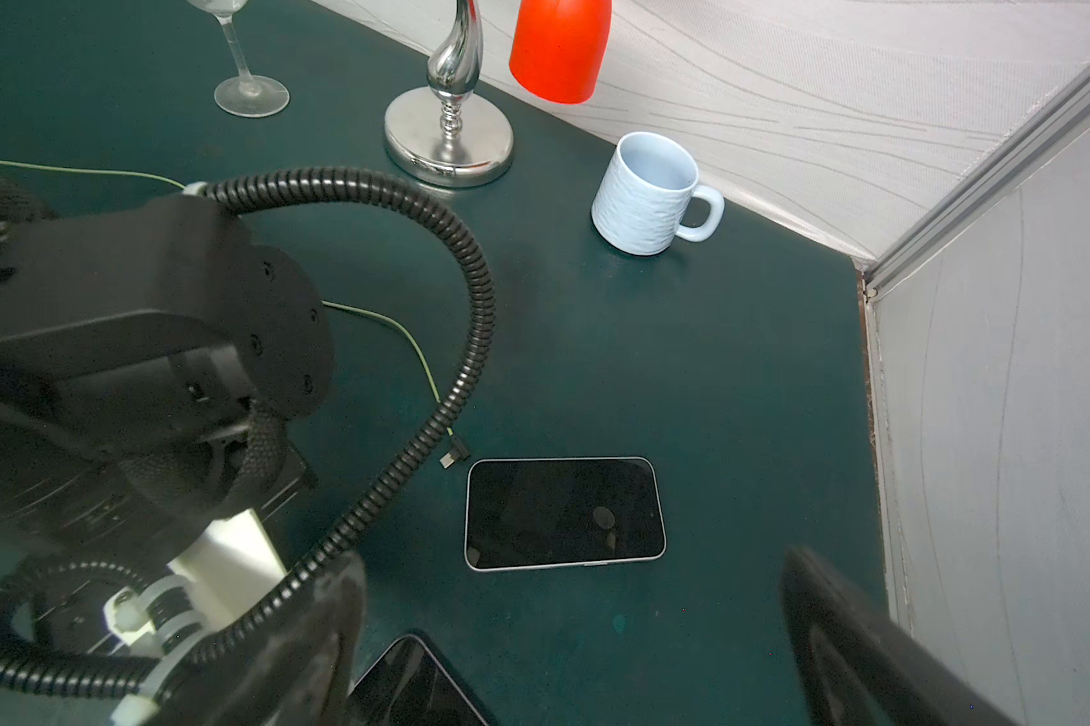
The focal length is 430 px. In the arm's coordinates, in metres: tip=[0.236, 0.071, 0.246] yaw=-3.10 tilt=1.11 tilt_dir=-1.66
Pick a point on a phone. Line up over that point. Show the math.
Phone: pixel (562, 512)
Spot straight below the gripper: (478, 636)
Error right in the image: about 0.055 m
Error up in the image: about 0.076 m
Image right, in the arm's axes = (cos(yaw), sin(yaw)) = (cos(-3.10), sin(-3.10)) = (-0.999, -0.042)
Image up, in the arm's axes = (-sin(yaw), cos(yaw)) = (0.042, -0.999)
Move = error right * image right + error up * image up = 0.055 * (-0.999, -0.042) + 0.076 * (0.042, -0.999) = (-0.052, -0.078) m
New position = tip + move = (0.236, 0.071) + (-0.052, -0.078) = (0.184, -0.007) m
Distance to move = sqrt((-0.052)^2 + (-0.078)^2) = 0.094 m
Already lined up (within 0.02 m)? 0.094 >= 0.02, so no
